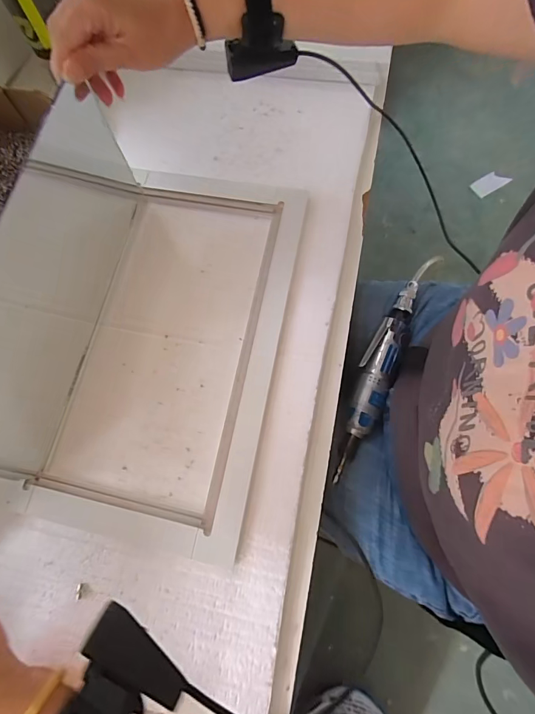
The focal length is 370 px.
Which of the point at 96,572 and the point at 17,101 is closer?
the point at 96,572

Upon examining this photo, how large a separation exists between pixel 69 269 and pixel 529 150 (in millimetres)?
1803

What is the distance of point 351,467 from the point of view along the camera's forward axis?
0.458m

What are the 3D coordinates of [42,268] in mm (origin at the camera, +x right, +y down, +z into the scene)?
(-282, -114, 451)

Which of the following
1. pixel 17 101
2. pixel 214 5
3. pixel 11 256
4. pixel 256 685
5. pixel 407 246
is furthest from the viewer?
pixel 407 246

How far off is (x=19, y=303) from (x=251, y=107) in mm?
420

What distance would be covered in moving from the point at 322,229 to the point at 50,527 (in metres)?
0.445

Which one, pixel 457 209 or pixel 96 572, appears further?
pixel 457 209

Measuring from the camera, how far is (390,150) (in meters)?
1.376

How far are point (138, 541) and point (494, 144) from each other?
5.986ft

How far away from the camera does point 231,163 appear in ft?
1.603

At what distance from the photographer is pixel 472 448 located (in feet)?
0.781

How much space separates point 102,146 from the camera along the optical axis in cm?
45.7

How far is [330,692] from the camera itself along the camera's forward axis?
3.256 ft

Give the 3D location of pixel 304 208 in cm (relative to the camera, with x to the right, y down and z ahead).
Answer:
(4.7, -19.2, 45.7)

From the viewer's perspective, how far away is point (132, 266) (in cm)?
46.3

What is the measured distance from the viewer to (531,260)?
224mm

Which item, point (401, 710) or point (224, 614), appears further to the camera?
point (401, 710)

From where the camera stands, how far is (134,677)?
9.77 inches

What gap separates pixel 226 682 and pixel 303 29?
1.904 feet

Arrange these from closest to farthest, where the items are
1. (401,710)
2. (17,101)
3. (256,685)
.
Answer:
(256,685)
(17,101)
(401,710)

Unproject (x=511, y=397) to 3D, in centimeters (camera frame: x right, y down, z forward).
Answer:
(14.3, 2.2, 22.4)

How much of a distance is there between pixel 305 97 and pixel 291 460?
1.666 feet
